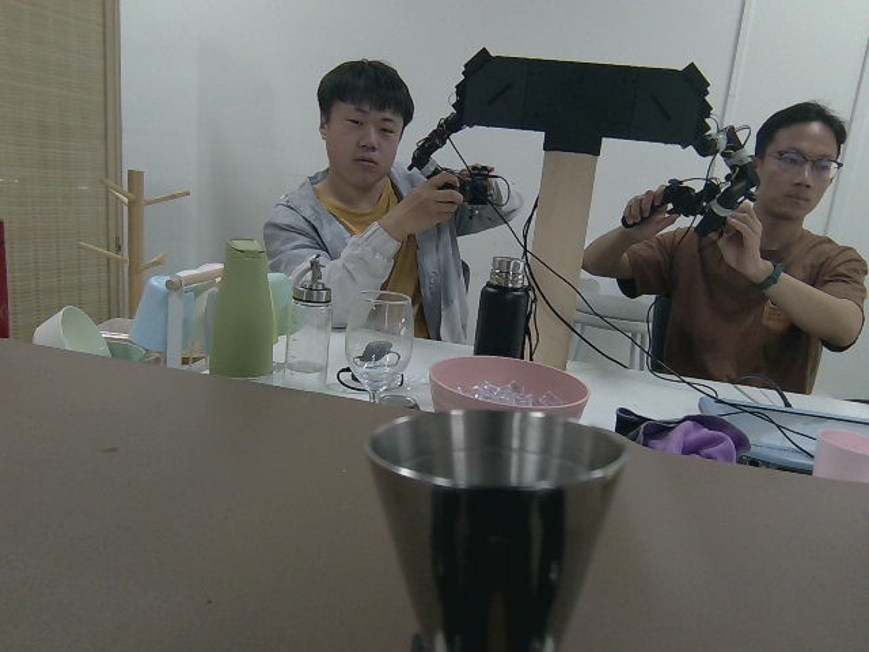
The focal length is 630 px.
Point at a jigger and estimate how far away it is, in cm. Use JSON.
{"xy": [496, 496], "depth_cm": 16.3}
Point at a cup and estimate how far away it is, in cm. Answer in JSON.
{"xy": [843, 448], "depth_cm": 70.1}
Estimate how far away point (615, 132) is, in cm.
108.5
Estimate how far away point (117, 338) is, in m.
0.881
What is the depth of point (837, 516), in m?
0.487
